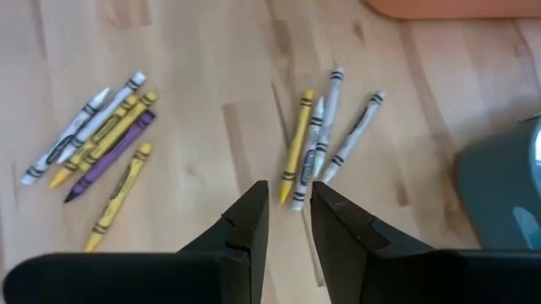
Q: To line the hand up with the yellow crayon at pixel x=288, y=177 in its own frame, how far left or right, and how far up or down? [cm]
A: The in-plane displacement from the gripper axis to the yellow crayon at pixel x=288, y=177 amounts to 0.4 cm to the right and 3.8 cm down.
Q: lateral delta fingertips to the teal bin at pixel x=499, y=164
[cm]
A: 13.3 cm to the right to line up with the teal bin at pixel x=499, y=164.
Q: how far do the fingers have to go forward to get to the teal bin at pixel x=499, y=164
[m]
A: 0.061 m ahead.
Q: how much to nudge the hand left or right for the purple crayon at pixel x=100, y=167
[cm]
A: That's 13.9 cm to the left.
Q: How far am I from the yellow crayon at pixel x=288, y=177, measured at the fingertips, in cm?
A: Looks like 10.2 cm.
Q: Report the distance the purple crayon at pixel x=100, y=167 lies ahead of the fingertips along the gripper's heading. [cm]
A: Approximately 9.3 cm.
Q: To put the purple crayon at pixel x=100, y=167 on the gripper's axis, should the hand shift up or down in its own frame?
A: For pointing at the purple crayon at pixel x=100, y=167, the required vertical shift in the gripper's own frame is down.
